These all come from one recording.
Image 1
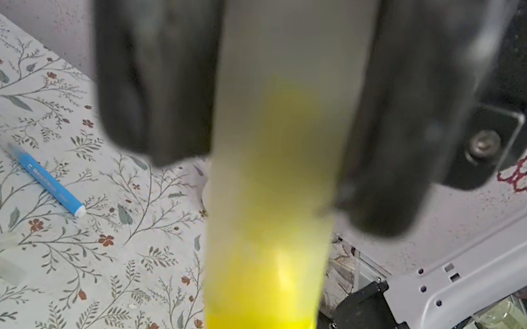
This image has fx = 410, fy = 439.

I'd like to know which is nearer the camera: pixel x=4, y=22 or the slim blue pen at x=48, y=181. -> slim blue pen at x=48, y=181
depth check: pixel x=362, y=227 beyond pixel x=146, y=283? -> No.
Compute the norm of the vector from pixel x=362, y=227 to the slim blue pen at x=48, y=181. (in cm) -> 49.5
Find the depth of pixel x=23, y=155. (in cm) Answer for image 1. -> 48.2
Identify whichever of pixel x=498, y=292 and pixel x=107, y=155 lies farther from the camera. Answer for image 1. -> pixel x=107, y=155
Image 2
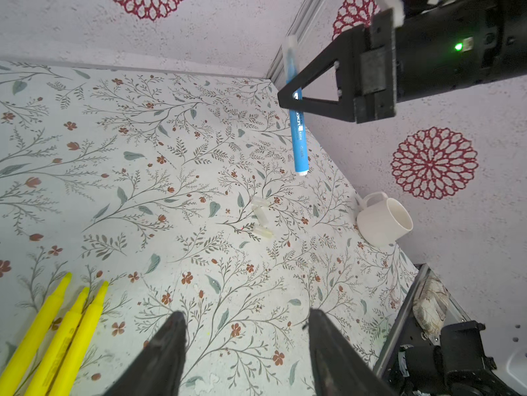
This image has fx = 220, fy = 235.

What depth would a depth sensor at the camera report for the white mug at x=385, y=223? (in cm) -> 52.3
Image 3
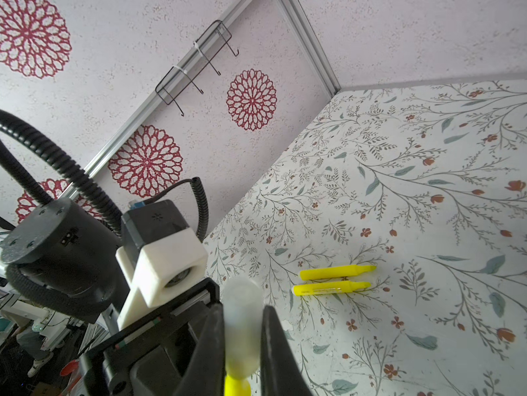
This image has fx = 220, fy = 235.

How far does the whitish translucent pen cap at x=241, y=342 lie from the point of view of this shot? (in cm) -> 8.1
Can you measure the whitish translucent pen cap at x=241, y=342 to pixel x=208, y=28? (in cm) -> 69.7
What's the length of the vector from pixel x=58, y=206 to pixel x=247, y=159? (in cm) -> 63.4
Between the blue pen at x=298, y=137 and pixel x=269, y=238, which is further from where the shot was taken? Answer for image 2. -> pixel x=269, y=238
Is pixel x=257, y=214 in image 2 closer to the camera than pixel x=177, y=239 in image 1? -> Yes.
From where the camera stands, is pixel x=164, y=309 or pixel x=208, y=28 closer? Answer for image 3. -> pixel x=164, y=309
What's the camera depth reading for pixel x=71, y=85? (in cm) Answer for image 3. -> 50.8
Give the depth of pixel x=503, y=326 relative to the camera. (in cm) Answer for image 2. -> 57.1
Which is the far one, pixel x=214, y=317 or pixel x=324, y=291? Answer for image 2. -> pixel x=324, y=291
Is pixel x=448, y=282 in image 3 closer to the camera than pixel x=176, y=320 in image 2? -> No.
